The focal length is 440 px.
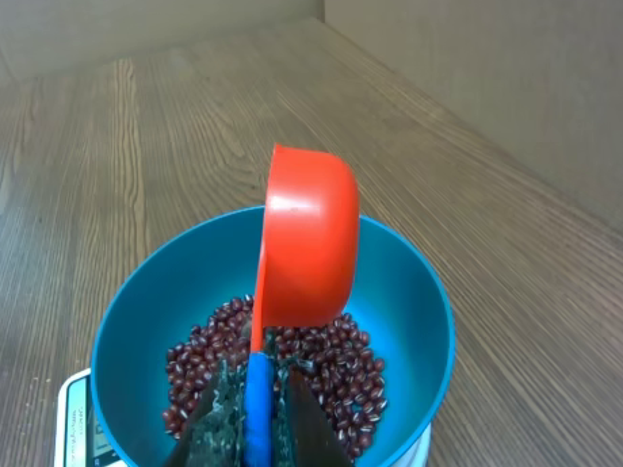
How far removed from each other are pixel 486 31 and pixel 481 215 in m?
0.193

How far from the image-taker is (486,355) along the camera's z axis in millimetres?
301

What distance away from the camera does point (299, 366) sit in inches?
9.53

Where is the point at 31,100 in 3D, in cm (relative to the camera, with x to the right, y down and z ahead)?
(-48.2, -22.9, 71.4)

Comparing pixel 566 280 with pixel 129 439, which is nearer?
pixel 129 439

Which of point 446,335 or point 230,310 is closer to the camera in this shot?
point 446,335

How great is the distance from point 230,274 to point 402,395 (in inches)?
4.90

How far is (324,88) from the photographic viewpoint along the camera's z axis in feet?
2.088

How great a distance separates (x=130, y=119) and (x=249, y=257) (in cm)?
44.2

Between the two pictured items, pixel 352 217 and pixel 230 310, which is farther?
pixel 230 310

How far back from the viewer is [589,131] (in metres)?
0.374

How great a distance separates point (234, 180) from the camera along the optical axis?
47.7cm

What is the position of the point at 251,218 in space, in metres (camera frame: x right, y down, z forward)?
(-0.037, -0.009, 0.267)

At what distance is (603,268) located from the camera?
13.77 inches

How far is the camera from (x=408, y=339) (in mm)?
240

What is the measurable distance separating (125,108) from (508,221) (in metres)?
0.549

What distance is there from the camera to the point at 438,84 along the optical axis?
560 millimetres

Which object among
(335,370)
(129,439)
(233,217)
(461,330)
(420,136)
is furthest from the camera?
(420,136)

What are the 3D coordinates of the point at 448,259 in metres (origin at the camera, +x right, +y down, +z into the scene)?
(0.110, 0.021, 0.367)

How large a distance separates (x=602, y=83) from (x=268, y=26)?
68.1cm

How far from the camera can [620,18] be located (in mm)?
322

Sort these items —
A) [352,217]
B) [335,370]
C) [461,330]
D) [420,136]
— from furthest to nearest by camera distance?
[420,136] > [461,330] > [335,370] > [352,217]

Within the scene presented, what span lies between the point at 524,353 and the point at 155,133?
1.634 ft
